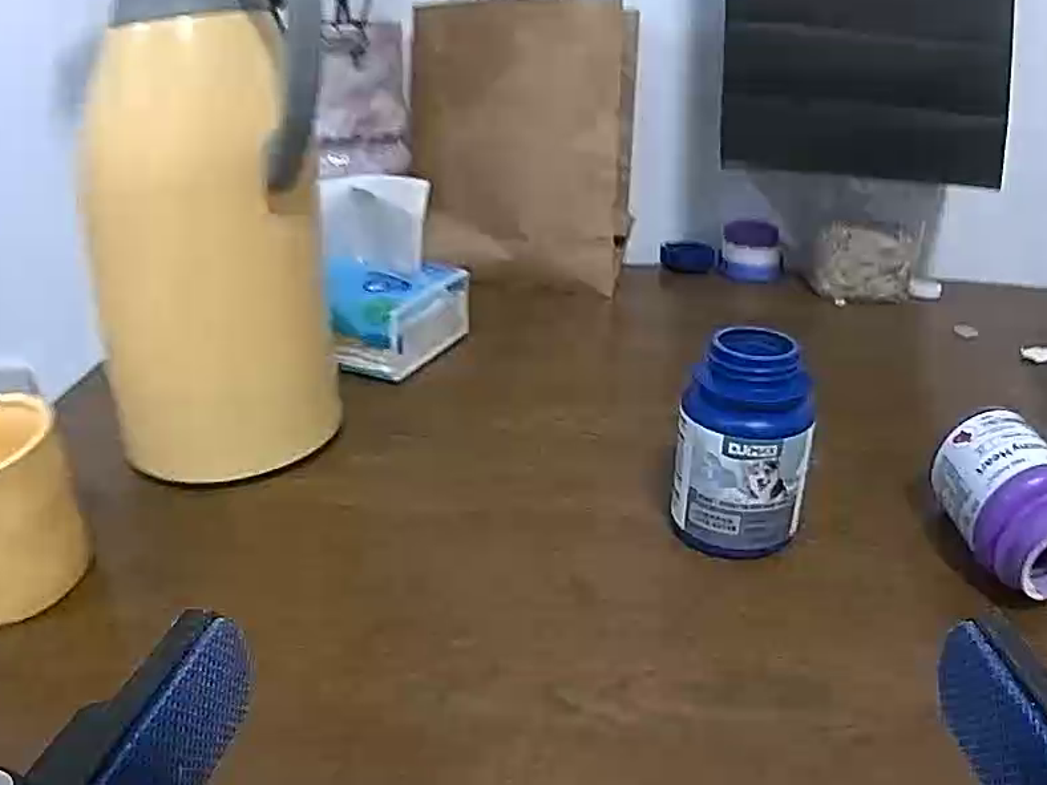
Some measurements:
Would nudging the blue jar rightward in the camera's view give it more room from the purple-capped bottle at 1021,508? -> no
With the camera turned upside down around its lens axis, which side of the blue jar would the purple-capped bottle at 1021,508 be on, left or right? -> left
